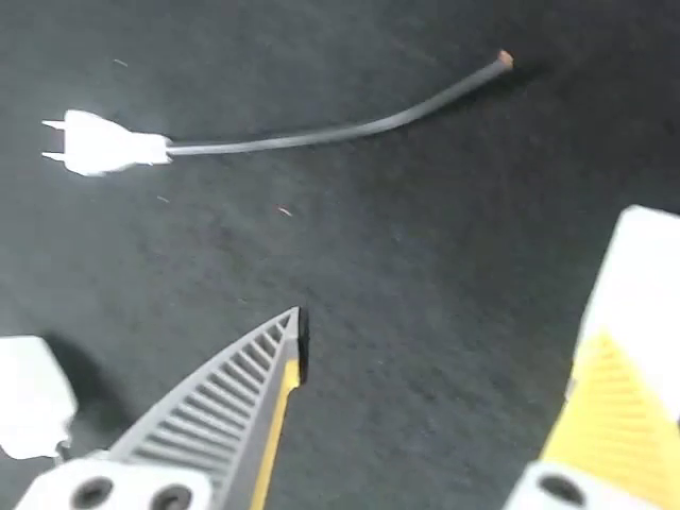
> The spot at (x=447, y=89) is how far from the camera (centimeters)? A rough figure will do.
15 cm
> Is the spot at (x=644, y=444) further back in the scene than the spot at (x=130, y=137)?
No
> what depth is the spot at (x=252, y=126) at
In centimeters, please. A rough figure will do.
17 cm
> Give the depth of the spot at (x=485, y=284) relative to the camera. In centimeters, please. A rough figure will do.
15 cm
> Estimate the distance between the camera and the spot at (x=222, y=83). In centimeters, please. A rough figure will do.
18 cm
